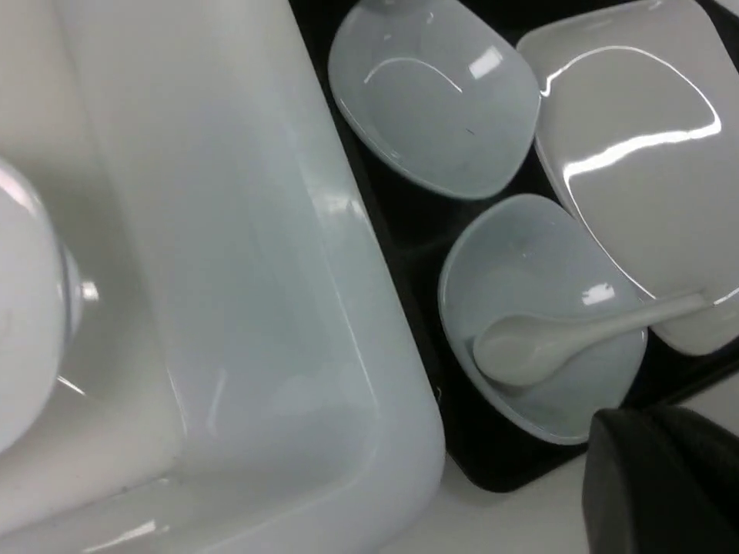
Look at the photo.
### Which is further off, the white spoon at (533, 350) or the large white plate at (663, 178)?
the large white plate

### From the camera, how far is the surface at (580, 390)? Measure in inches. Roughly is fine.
15 inches

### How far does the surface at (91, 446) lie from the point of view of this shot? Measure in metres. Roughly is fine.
0.28 metres

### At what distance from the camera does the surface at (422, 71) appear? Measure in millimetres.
413 millimetres

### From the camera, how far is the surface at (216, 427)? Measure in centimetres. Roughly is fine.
28 centimetres

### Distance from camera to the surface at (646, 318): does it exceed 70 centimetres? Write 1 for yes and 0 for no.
0

